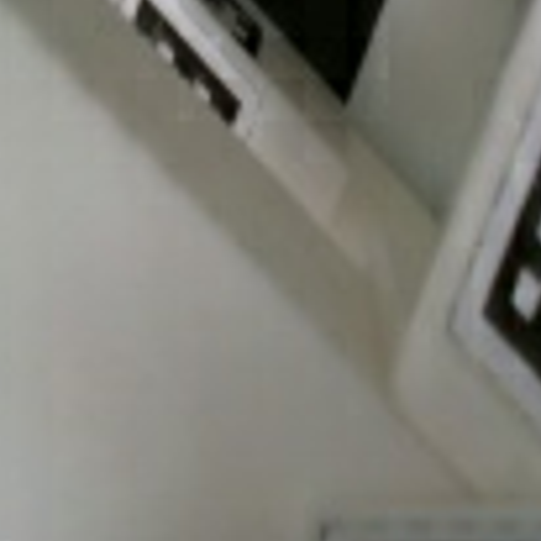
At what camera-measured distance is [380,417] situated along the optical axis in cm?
8.6

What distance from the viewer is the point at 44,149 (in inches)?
3.29

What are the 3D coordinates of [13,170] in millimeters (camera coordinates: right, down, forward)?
(-24, -5, 84)

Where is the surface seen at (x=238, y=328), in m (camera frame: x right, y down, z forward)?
(-0.003, 0.003, 0.086)

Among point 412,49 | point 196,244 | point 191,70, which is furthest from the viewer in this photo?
point 412,49

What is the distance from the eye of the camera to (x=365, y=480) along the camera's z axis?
0.287 feet

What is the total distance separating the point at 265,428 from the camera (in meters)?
0.09

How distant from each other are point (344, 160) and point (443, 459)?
7.1cm

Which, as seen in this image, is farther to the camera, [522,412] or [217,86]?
[217,86]

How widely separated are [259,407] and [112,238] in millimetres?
17

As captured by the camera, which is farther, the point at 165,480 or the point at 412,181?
the point at 412,181

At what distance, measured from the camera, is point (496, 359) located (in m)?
0.09

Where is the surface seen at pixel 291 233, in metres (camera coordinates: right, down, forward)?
(0.003, -0.003, 0.101)

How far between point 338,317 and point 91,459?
27 millimetres

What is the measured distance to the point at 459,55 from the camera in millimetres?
175

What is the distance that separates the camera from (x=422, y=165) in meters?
0.18

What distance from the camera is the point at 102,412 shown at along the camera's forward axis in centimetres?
8.7

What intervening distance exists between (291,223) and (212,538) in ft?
0.08

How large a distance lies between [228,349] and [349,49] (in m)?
0.10

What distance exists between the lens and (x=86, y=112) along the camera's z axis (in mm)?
83

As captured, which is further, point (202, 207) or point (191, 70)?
point (191, 70)

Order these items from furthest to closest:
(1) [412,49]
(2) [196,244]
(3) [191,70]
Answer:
(1) [412,49] > (3) [191,70] > (2) [196,244]
